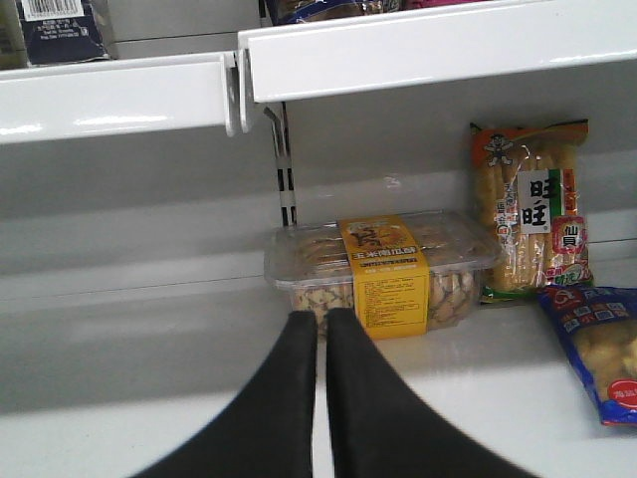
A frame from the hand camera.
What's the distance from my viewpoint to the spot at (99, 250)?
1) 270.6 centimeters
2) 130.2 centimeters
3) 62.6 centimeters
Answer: 3
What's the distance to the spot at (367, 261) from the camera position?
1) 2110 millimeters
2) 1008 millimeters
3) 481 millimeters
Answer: 3
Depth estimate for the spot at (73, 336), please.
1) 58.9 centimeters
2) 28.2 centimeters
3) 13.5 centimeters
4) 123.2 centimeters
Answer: 1
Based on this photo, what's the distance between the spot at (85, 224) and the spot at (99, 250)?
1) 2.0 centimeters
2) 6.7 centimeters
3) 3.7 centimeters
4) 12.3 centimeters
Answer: 3
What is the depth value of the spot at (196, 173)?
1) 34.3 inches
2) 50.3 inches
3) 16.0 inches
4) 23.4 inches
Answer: 4
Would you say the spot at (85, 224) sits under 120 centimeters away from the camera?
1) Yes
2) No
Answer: 1
